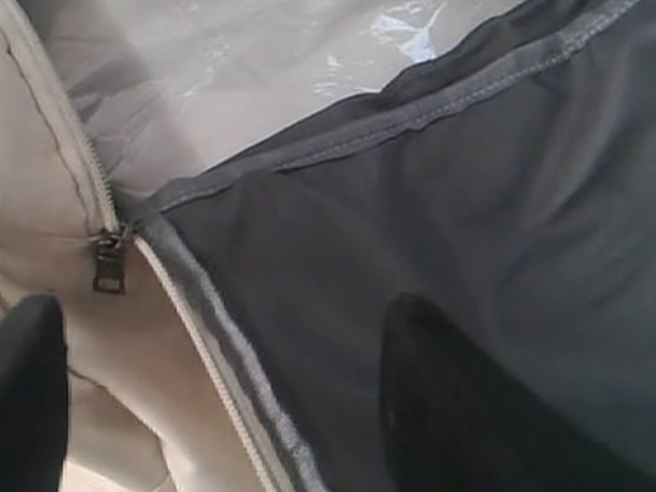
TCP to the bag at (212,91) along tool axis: 0.290 metres.
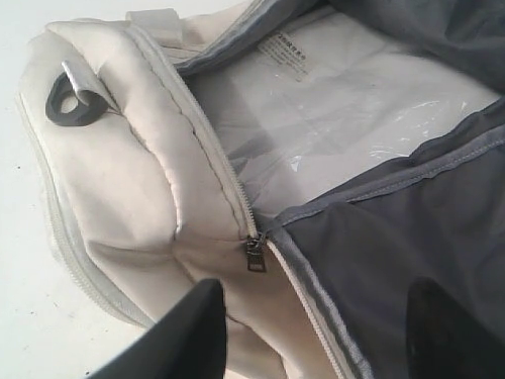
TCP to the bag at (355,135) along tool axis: 0.306 metres.
